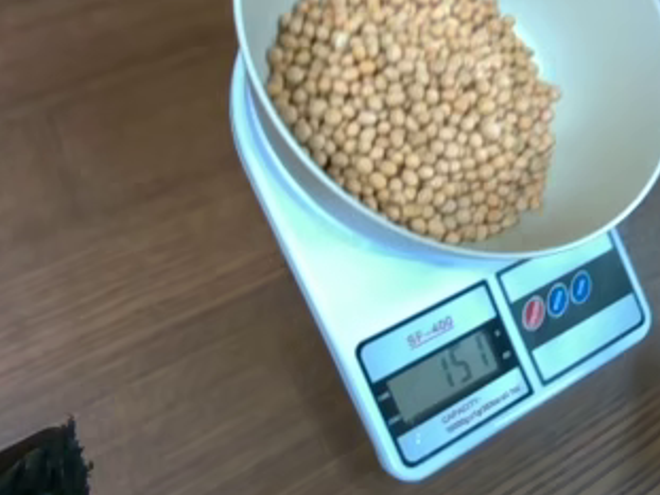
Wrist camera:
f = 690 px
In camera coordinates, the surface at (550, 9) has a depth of twenty-nine centimetres.
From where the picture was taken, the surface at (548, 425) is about thirty-one centimetres away.
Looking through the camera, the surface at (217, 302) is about twenty-nine centimetres away.
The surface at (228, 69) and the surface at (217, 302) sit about eleven centimetres from each other.
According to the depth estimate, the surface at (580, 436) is thirty-one centimetres from the camera.
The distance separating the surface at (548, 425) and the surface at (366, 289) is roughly eleven centimetres.
